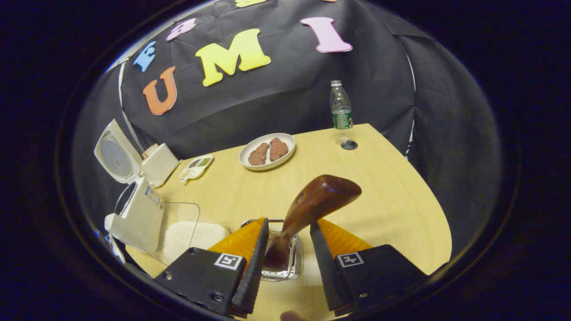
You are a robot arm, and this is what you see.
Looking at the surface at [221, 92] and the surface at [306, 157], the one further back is the surface at [221, 92].
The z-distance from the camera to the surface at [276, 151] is 18.7 inches.
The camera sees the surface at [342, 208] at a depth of 9.8 inches.
